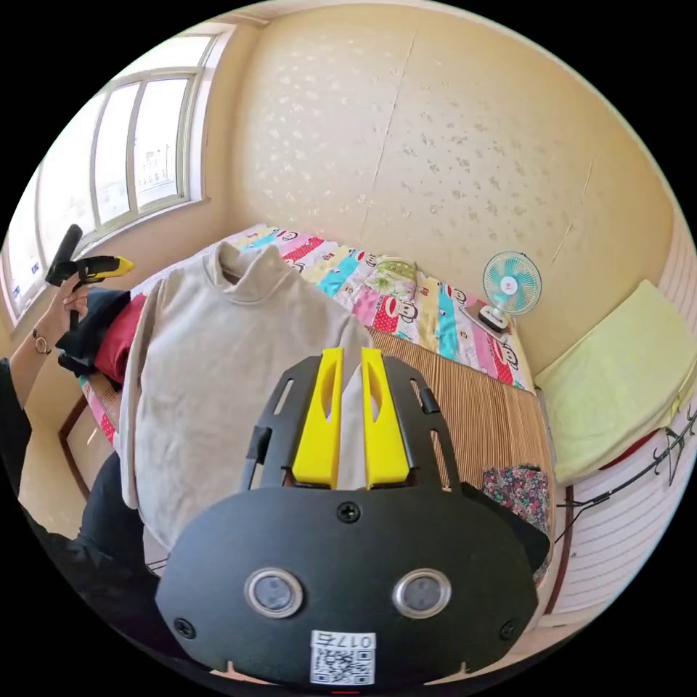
Question: Compare the depth of point [194, 223] and point [410, 322]; which is closer to the camera?
Answer: point [410, 322]

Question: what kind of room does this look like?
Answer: it looks like a bedroom with patterned wallpaper and a big window.

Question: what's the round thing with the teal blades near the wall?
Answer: a small electric fan

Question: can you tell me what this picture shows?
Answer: a black and yellow gripper is held over a beige high-neck top laid out on a bed, with a person holding another gripper on the left and a window behind them.

Question: depth of the small fan located at [510, 285]
Answer: roughly 103.2 centimetres

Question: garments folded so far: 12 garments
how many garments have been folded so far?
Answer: 12 garments have been folded so far.

